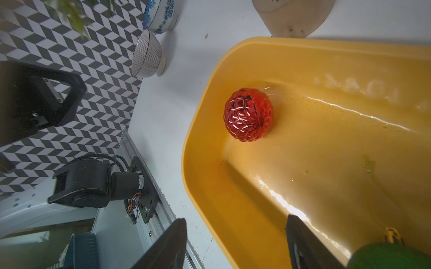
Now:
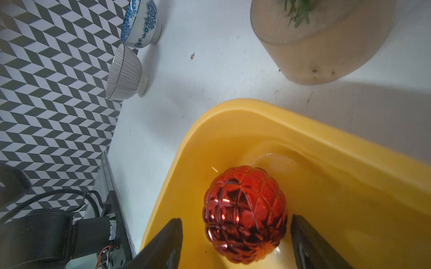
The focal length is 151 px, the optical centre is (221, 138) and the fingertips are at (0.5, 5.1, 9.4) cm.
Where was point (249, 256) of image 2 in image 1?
[251, 136]
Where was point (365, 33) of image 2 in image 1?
[316, 3]
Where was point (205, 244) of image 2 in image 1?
[221, 158]
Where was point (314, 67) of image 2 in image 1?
[289, 27]
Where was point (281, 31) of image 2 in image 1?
[269, 3]
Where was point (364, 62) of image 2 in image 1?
[322, 23]
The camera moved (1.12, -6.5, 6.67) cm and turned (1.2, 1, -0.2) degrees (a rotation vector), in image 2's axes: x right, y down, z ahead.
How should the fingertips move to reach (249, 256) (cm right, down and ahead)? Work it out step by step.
In image 1: (251, 136)
Lens distortion: small
With the camera's turn undone = (251, 136) rotated by (-1.2, -1, 0.2) degrees = (248, 139)
Parallax in y = 139 - 256 = -117 px
Pixels from centre = 139 - 138 = 1 px
Depth = (focal length × move down - pixels from centre × move ahead) / parallax = (151 × (-6.5) - 1 × 6.67) / (-117) = (-981.5 - 6.67) / (-117) = -988.17 / (-117) = 8.4 cm
Right of the camera ≈ 1.5 cm
Down from the camera ≈ 6.2 cm
Offset = (right, down, depth) - fingertips = (1.5, 6.2, 8.4) - (0.5, 5.1, 9.4) = (1.0, 1.1, -1.0) cm
Would the fingertips close on that exact spot? yes
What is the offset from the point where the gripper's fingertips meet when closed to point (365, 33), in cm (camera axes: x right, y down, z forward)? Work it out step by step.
In image 1: (316, 3)
Lens distortion: small
With the camera's turn undone = (316, 3) rotated by (-1.2, -1, 0.2) degrees = (311, 10)
Parallax in x = 311 - 365 = -54 px
Pixels from centre = 311 - 221 = 90 px
Depth = (focal length × move right - pixels from centre × move ahead) / parallax = (151 × 1.12 - 90 × 6.67) / (-54) = (169.12 - 600.3) / (-54) = -431.18 / (-54) = 8.0 cm
Right of the camera ≈ 7.6 cm
Down from the camera ≈ -5.2 cm
Offset = (right, down, depth) - fingertips = (7.6, -5.2, 8.0) - (0.5, 5.1, 9.4) = (7.1, -10.3, -1.4) cm
Would the fingertips close on that exact spot? no
